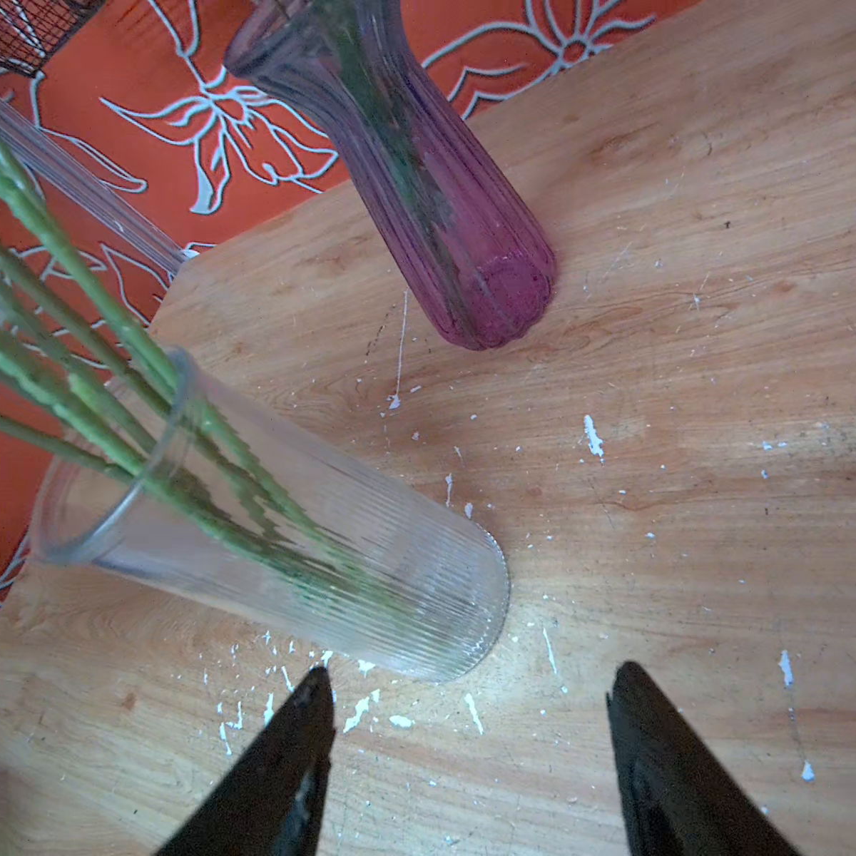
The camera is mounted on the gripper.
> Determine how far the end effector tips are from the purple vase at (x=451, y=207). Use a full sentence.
The separation between the fingertips and the purple vase at (x=451, y=207) measures 258 mm.
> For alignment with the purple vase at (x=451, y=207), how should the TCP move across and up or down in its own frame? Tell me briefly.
The gripper should go 11 mm left and 61 mm up.
